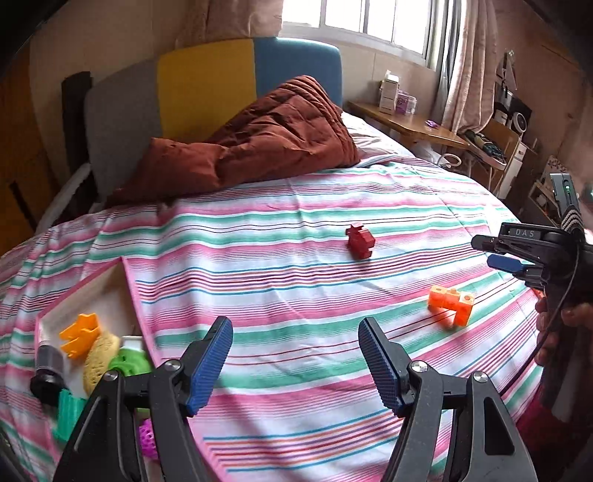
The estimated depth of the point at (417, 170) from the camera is 0.494 metres.
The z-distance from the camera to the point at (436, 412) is 0.047 metres.
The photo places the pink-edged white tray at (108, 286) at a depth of 0.223 metres.
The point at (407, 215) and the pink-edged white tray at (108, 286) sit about 0.485 metres from each other.
